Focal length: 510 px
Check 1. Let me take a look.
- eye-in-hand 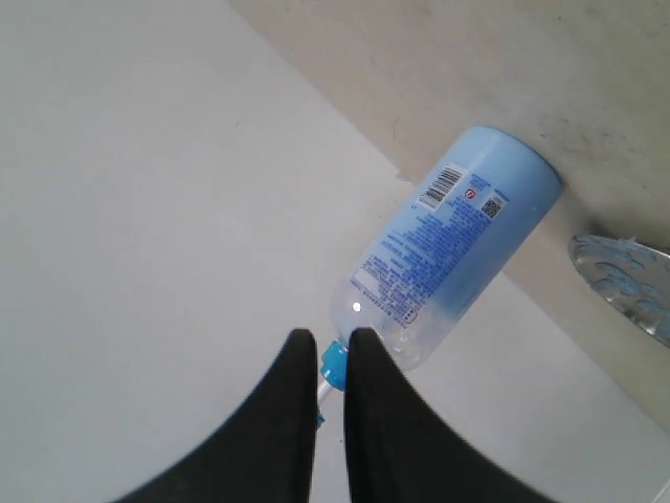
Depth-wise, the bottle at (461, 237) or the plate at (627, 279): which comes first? The closer one is the bottle.
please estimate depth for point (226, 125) Roughly 61.4 centimetres.
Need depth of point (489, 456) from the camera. 81.2 centimetres.
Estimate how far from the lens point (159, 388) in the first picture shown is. Depth: 62.5 centimetres.
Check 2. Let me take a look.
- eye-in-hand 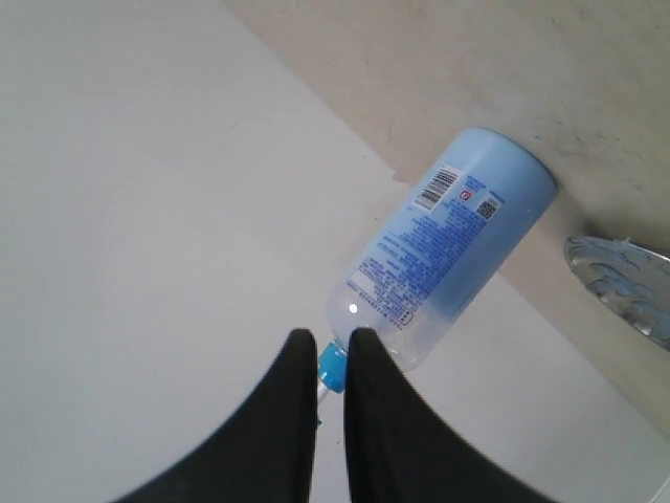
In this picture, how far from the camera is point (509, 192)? That's 36.1 centimetres.
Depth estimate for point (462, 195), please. Around 36.2 centimetres.
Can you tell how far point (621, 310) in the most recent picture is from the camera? Maybe 47.8 centimetres.
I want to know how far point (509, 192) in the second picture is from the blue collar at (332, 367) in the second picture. Roughly 17.9 centimetres.
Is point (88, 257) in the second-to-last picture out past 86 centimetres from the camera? No.
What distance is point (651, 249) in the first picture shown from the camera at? 32.9 centimetres or so.
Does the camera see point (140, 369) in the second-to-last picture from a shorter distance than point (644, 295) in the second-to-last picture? No.
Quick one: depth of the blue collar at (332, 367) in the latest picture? I'd say 38.5 centimetres.
